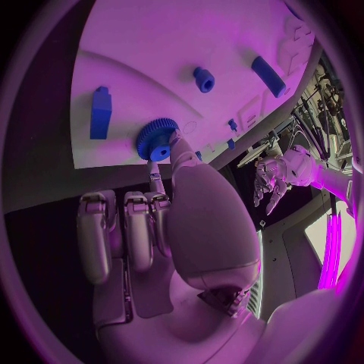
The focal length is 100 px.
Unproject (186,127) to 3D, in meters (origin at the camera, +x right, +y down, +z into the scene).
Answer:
(0.010, -0.064, 0.140)

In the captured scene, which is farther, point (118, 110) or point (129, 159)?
point (129, 159)

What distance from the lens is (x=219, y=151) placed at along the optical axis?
32.8 cm

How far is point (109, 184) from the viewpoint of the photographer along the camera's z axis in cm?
17.7

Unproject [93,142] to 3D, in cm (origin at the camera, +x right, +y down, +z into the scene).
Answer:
(-9.1, -3.3, 8.3)

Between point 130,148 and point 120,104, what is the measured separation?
5.8cm

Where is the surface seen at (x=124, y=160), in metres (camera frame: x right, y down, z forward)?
(-0.080, -0.025, 0.136)

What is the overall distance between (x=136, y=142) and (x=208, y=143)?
17.1cm

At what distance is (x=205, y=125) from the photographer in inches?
6.28

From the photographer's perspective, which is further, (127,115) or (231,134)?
(231,134)

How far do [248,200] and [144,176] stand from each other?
2.767 metres

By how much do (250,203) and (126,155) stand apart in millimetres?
2844

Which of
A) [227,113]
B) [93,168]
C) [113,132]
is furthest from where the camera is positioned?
[227,113]

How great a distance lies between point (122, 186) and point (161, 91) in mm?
192

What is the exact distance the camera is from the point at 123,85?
5.7 centimetres

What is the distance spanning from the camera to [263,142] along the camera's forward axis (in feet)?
3.811

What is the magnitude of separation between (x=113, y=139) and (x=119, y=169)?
0.073 meters

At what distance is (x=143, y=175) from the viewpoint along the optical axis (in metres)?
0.227

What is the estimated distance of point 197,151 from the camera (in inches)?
9.25

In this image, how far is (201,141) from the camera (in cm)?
20.2

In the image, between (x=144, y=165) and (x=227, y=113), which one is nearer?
(x=227, y=113)

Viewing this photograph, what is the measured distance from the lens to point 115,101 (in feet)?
0.209

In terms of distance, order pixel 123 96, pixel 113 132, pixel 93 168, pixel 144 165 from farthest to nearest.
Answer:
pixel 144 165 → pixel 93 168 → pixel 113 132 → pixel 123 96
